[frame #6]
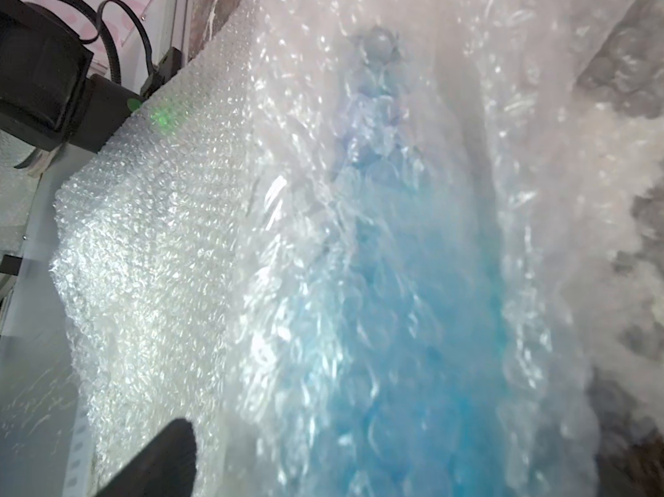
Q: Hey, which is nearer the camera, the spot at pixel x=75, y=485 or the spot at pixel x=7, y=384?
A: The spot at pixel x=75, y=485, I think.
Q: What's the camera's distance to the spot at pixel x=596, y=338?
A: It's 11.0 cm away.
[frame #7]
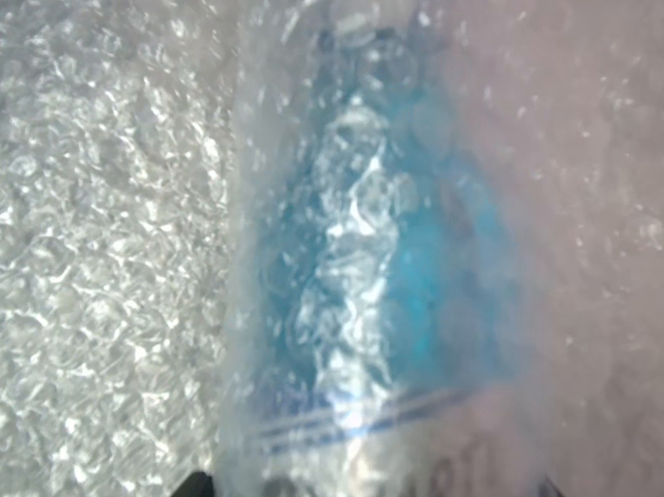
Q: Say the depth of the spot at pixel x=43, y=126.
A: Close to 12.4 cm.
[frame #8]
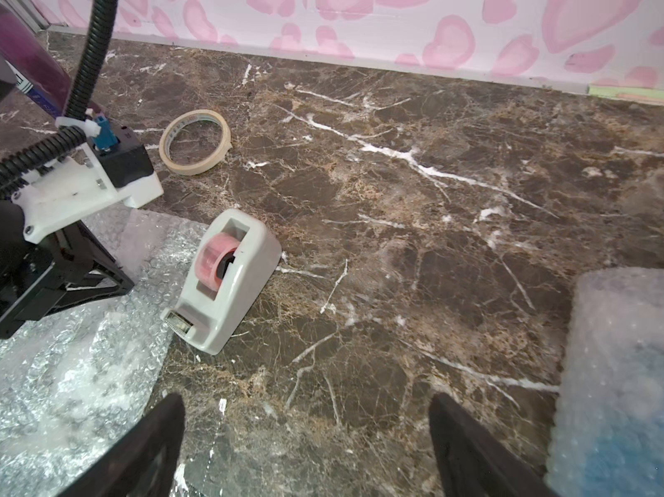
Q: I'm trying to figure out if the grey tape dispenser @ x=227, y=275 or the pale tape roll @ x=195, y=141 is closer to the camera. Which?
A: I'd say the grey tape dispenser.
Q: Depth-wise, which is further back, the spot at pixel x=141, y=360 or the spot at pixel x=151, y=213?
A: The spot at pixel x=151, y=213, I'd say.
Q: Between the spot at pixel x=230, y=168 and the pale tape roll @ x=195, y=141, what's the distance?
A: ~7.0 cm
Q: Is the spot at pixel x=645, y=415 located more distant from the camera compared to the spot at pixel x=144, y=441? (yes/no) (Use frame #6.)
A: No
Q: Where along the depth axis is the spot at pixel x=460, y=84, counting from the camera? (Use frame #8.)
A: About 35.2 cm from the camera.
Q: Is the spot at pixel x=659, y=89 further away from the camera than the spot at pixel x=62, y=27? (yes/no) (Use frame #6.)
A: No
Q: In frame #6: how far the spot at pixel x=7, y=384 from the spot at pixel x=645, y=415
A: Straight line: 66.2 cm.
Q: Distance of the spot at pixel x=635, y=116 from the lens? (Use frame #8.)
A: The depth is 32.0 cm.
